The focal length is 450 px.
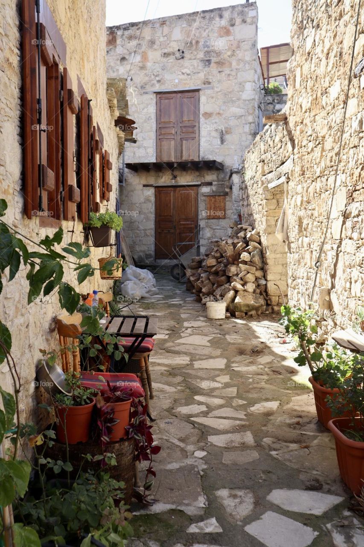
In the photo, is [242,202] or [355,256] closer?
[355,256]

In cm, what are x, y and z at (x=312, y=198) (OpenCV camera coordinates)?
(147, -84, 506)

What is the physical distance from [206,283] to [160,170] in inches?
221

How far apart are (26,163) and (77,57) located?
216 centimetres

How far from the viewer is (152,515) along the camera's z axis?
2.27 metres

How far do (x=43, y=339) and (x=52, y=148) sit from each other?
117cm

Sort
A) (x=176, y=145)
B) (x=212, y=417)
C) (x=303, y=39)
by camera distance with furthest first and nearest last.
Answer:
(x=176, y=145)
(x=303, y=39)
(x=212, y=417)

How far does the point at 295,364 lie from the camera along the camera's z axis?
195 inches

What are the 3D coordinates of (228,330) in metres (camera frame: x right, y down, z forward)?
(0.71, 0.85, 6.75)

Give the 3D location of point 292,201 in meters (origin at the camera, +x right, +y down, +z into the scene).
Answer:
(1.46, -0.94, 5.89)

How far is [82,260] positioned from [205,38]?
11.0m

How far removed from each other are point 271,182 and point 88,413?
5820mm

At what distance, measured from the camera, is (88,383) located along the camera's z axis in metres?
2.67

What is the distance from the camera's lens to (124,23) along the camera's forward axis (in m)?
13.2

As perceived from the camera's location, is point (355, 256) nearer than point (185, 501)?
No

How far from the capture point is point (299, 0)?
538 cm

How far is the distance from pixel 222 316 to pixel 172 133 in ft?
25.0

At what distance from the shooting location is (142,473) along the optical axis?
8.95 feet

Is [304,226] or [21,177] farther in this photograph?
[304,226]

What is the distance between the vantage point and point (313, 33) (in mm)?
4867

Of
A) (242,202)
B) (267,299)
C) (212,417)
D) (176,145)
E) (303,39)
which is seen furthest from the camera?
(176,145)

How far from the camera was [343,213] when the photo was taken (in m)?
4.05

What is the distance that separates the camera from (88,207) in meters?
4.24
